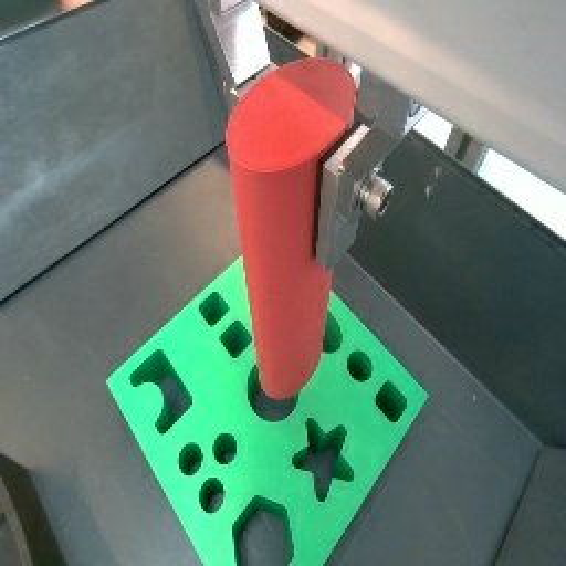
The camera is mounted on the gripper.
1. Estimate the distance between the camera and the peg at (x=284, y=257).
It's 13.1 centimetres away.
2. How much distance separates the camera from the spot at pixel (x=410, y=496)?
Around 35.3 centimetres.
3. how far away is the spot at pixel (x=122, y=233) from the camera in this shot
Close to 49.2 centimetres.
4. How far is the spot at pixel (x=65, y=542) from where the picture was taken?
32.6 centimetres from the camera.
